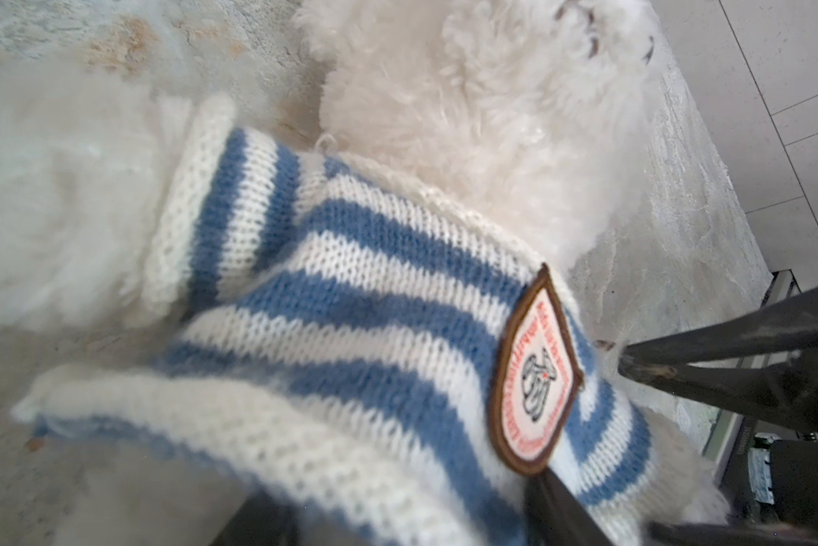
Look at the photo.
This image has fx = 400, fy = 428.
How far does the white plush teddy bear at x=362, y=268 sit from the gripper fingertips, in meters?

0.050 meters.

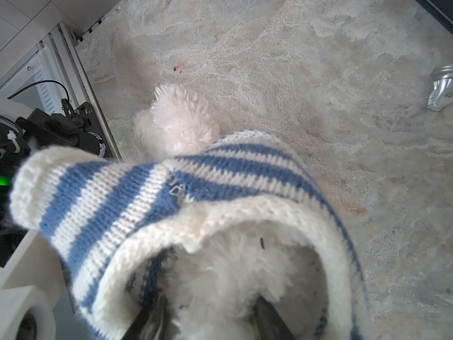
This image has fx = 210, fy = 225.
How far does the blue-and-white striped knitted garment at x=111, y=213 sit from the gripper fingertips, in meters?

0.057 meters.

